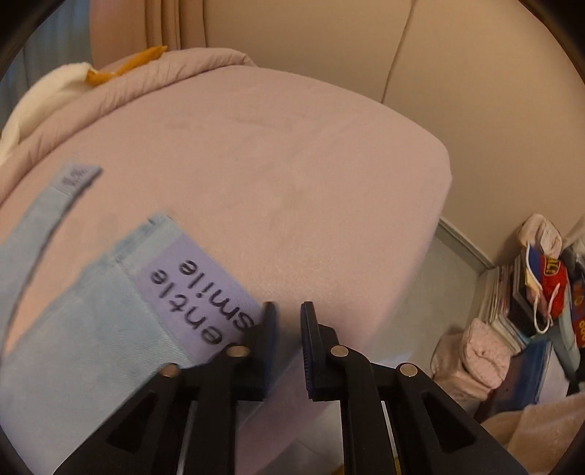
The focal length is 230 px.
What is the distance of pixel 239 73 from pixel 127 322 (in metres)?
0.603

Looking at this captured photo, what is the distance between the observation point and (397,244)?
17.3 centimetres

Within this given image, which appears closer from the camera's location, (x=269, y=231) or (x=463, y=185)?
(x=269, y=231)

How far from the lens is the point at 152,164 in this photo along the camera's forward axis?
0.212 metres

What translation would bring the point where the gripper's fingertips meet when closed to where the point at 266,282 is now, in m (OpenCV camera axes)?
(-0.016, -0.016, 0.016)

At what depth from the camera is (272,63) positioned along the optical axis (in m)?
0.824

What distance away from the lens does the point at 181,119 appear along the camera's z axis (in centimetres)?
27.9

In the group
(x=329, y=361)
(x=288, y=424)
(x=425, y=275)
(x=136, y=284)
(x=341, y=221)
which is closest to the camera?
(x=329, y=361)

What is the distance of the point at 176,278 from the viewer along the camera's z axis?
140 mm

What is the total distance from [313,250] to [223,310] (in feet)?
0.245

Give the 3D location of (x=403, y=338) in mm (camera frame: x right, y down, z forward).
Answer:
(367, 285, 626)

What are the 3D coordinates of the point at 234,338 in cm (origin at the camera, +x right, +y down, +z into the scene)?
(-3.2, 5.1, 12.2)

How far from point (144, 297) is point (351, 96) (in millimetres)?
478

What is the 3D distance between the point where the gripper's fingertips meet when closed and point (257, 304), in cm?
2.2

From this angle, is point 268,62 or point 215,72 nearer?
point 215,72

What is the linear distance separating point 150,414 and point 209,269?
105 mm

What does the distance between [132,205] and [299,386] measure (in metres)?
0.207

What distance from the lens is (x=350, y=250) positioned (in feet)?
0.539

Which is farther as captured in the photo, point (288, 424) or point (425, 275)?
point (425, 275)

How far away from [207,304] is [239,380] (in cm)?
7.5

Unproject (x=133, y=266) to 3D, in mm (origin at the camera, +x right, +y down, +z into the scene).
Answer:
(-118, 12, 142)

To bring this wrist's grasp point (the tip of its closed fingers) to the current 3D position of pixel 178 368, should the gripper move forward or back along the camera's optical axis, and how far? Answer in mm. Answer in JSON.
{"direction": "back", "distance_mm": 61}

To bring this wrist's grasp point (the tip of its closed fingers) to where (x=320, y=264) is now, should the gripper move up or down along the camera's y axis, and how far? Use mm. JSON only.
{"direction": "up", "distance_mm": 27}

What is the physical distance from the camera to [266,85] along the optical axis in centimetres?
37.4

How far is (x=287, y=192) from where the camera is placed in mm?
192

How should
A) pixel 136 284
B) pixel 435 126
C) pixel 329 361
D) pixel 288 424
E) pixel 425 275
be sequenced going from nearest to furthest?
1. pixel 329 361
2. pixel 288 424
3. pixel 136 284
4. pixel 435 126
5. pixel 425 275

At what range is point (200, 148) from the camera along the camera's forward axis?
227 millimetres
